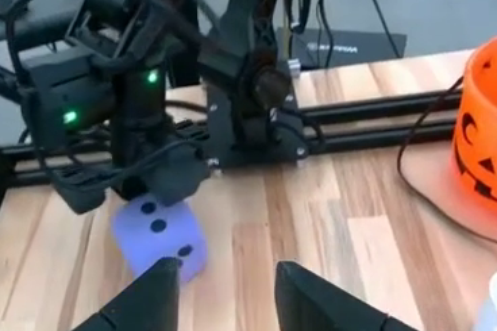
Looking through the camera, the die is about eighteen inches away.
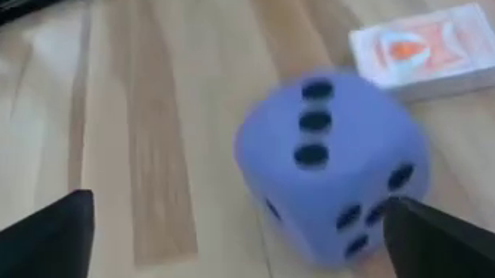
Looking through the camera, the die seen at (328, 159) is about nine inches away.
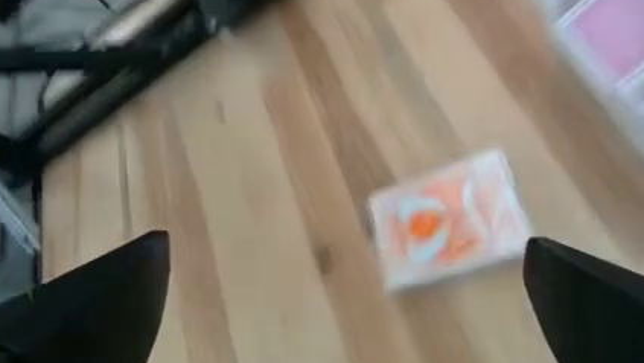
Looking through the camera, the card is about twelve inches away.
